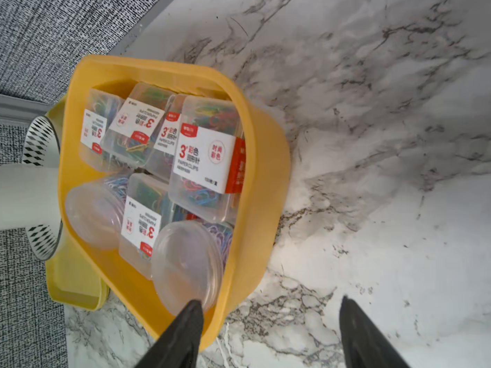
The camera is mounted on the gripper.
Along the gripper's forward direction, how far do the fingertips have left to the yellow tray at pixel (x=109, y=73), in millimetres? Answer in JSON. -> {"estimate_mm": 172}
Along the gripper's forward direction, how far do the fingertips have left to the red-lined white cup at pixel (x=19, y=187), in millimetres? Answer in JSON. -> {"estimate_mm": 205}
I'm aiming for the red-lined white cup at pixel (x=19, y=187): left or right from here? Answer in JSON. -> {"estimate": "left"}
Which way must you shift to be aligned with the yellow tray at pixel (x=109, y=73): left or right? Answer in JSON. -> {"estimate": "left"}
